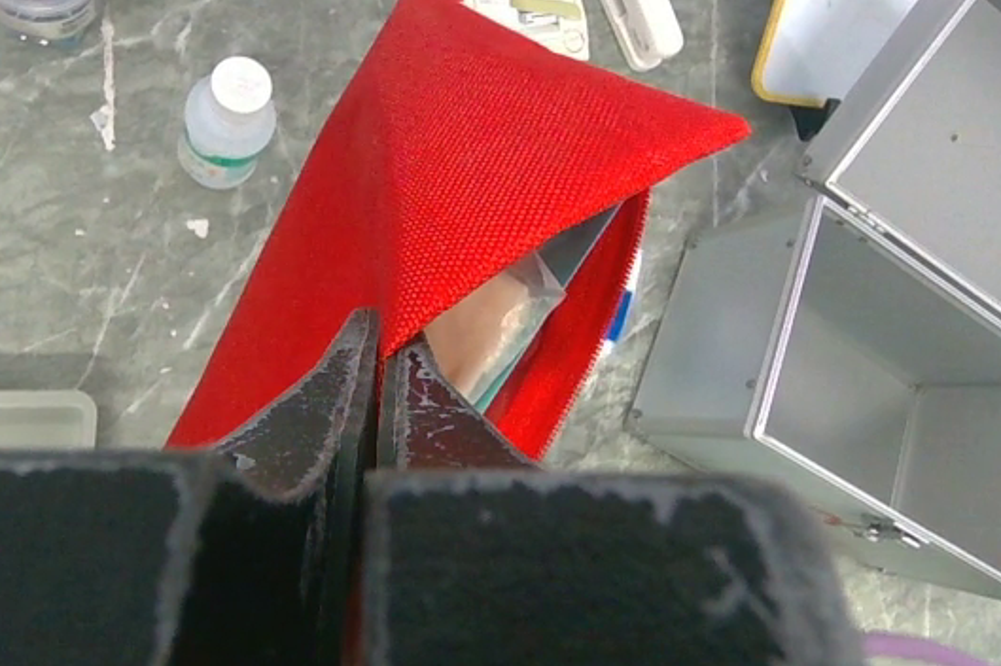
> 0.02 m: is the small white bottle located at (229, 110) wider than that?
yes
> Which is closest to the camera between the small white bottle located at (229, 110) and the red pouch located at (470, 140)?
red pouch
